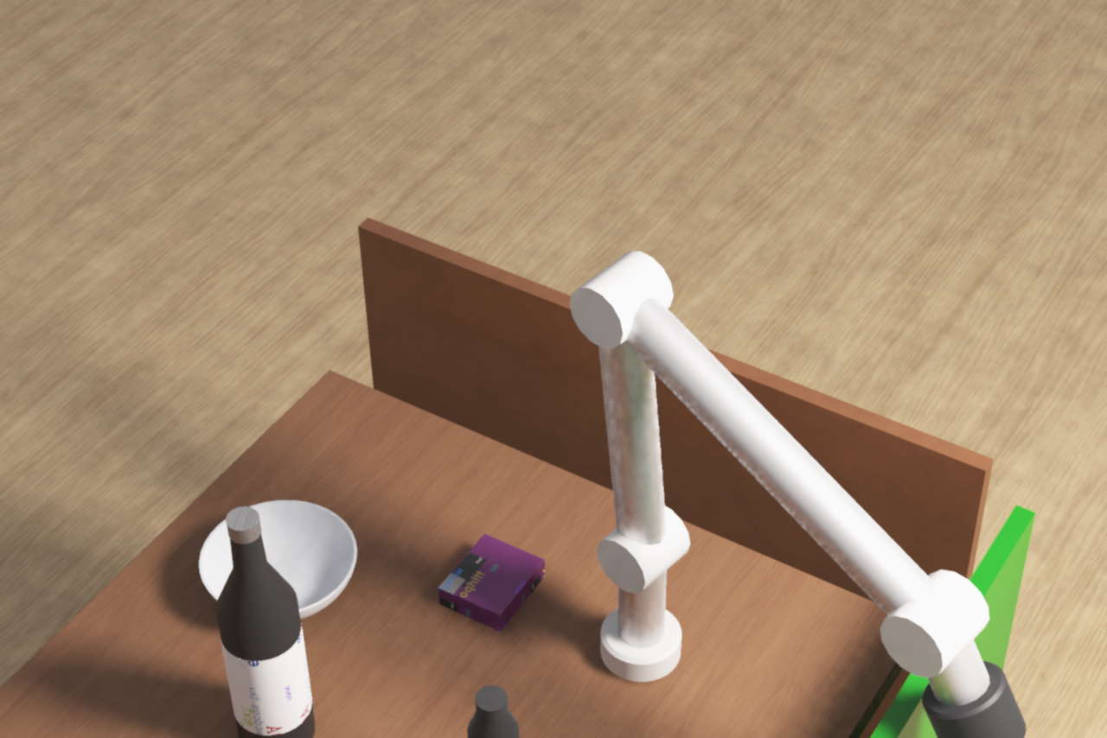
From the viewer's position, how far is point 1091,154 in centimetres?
378.1

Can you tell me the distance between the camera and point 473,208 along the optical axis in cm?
368.1

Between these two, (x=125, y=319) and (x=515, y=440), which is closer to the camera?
(x=515, y=440)

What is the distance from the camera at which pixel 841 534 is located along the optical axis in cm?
171.9

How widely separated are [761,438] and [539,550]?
52.3 cm

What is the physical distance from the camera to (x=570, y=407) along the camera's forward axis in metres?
2.383

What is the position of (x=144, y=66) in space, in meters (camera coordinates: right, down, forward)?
(-0.799, -0.593, 4.034)

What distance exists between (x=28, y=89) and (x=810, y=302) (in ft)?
5.214

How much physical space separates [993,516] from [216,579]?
1.387m

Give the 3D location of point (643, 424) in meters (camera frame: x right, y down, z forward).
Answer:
(0.082, 0.051, 1.879)

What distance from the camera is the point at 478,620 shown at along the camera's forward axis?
7.009ft

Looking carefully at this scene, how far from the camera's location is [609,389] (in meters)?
1.861

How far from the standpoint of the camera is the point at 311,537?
2207 mm

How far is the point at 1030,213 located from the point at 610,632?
6.027 ft

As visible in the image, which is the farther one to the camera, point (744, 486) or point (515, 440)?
point (515, 440)

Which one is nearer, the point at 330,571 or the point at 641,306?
the point at 641,306

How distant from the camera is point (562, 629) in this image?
6.992ft
